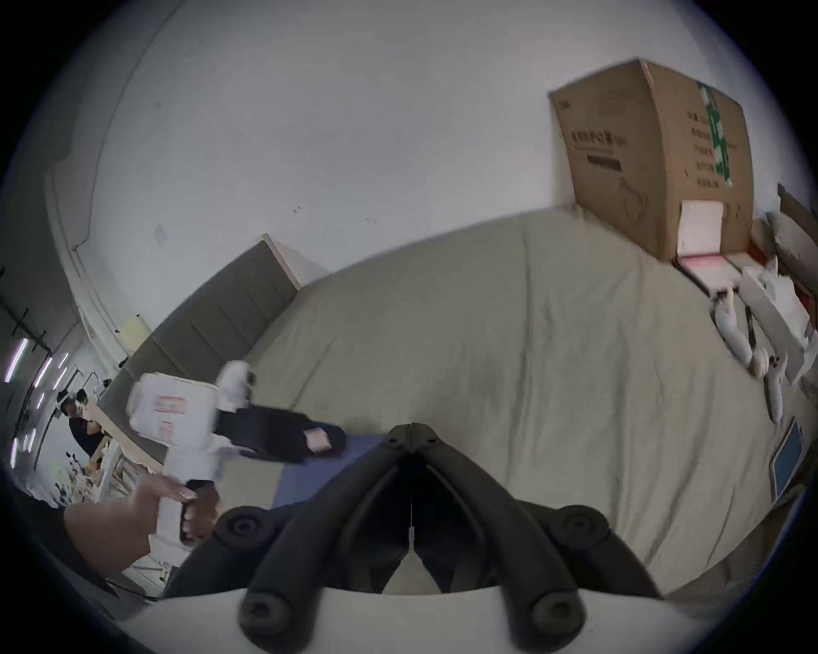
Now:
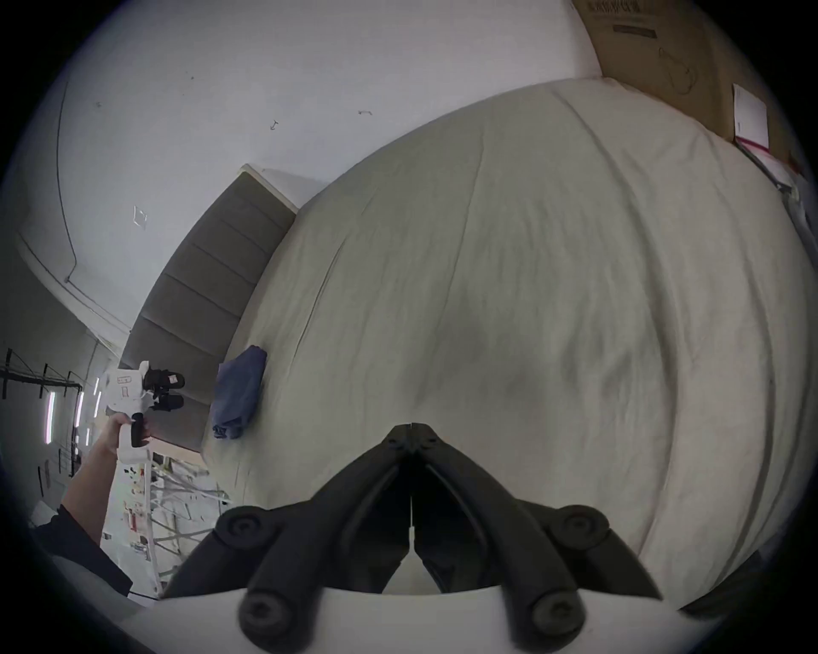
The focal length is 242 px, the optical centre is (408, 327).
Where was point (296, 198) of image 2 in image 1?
[301, 277]
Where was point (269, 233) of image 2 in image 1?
[272, 301]
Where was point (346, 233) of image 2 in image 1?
[333, 332]
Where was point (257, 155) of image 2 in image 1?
[275, 228]
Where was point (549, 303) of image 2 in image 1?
[441, 417]
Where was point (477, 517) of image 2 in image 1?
on the gripper
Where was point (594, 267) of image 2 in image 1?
[478, 397]
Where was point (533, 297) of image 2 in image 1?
[433, 412]
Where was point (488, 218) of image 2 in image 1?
[426, 351]
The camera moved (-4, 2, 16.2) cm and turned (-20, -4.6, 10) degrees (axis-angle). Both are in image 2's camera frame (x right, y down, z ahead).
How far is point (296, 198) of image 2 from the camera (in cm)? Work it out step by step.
Same point in image 1: (301, 277)
Lens distortion: too large to triangulate
Depth ≈ 101.7 cm
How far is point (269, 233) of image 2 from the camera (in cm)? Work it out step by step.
Same point in image 1: (272, 301)
Lens distortion: too large to triangulate
Depth ≈ 89.2 cm
